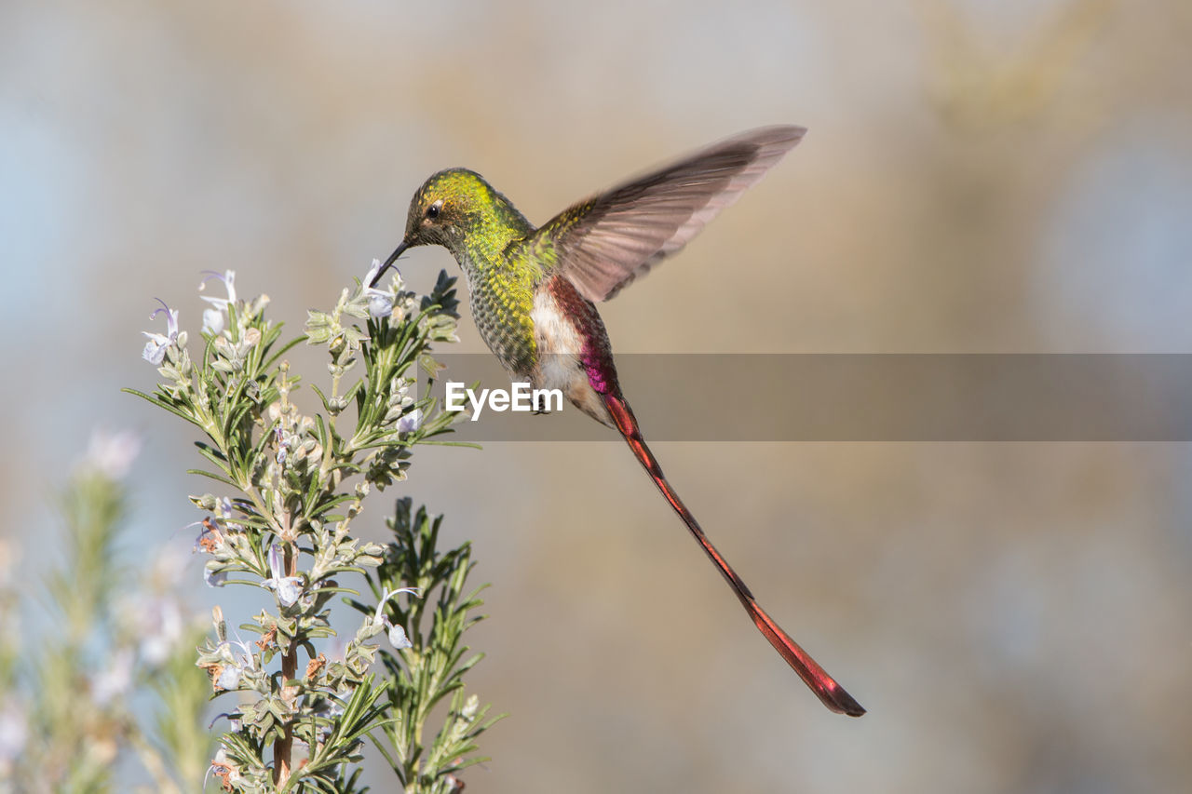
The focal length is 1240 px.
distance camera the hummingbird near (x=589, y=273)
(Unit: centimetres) 29.9
